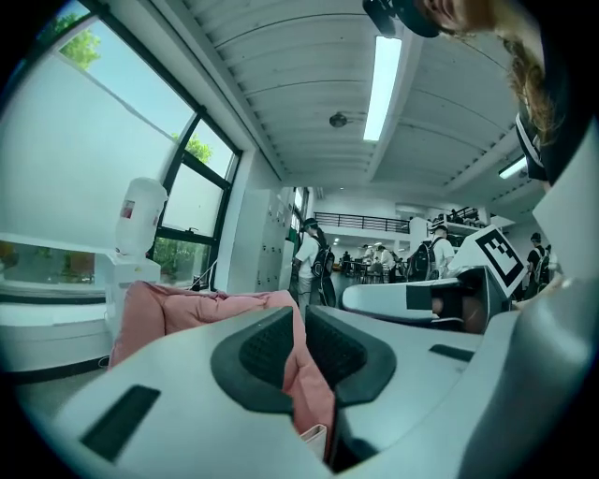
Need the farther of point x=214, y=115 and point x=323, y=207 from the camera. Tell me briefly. Farther: point x=323, y=207
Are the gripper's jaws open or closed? Slightly open
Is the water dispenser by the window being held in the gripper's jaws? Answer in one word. No
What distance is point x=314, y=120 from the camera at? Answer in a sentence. It's about 5.7 feet away.
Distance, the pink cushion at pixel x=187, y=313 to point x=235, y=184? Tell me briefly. Best guess: 6.8 feet.
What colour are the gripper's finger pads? Black or dark grey
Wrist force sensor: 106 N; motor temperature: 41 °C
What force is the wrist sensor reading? The wrist force sensor reads 106 N.
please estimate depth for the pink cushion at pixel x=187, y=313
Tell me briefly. Roughly 1.2 feet from the viewpoint.
